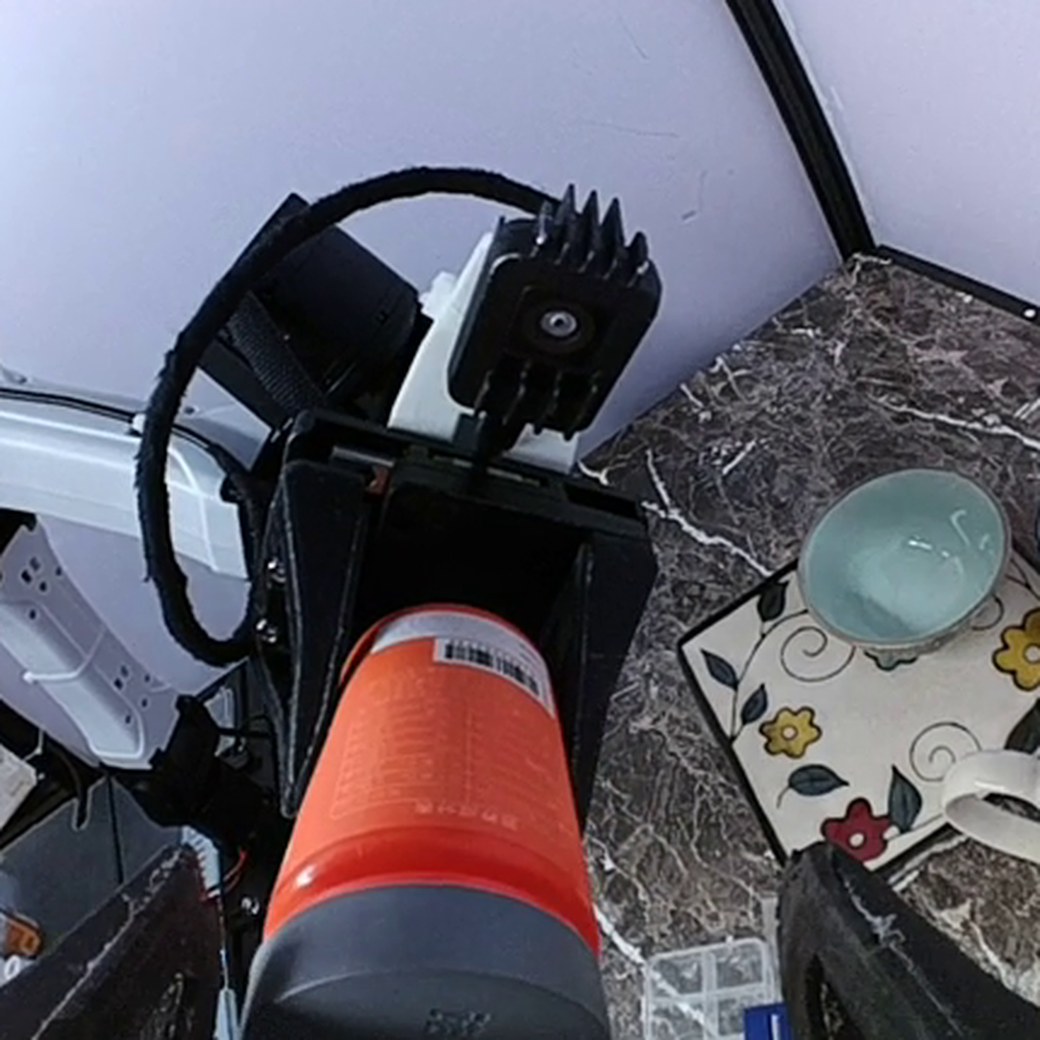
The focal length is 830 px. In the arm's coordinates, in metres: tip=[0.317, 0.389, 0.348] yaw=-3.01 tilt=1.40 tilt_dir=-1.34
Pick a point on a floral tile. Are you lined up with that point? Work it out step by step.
Floral tile: pixel (845, 738)
Going straight down, the gripper lands at: (517, 906)
Offset right in the picture ≈ 0.029 m
Offset up in the picture ≈ 0.202 m
Picture right, in the arm's axes = (cos(yaw), sin(yaw)) = (cos(-3.01), sin(-3.01)) = (-0.991, -0.131)
Picture up, in the arm's axes = (-sin(yaw), cos(yaw)) = (0.131, -0.991)
Move = offset right * picture right + offset up * picture up = 0.029 * (-0.991, -0.131) + 0.202 * (0.131, -0.991) = (-0.002, -0.204) m
New position = tip + move = (0.317, 0.389) + (-0.002, -0.204) = (0.315, 0.185) m
Distance to move = sqrt((-0.002)^2 + (-0.204)^2) = 0.204 m
Lined up (within 0.02 m)? 0.204 >= 0.02, so no
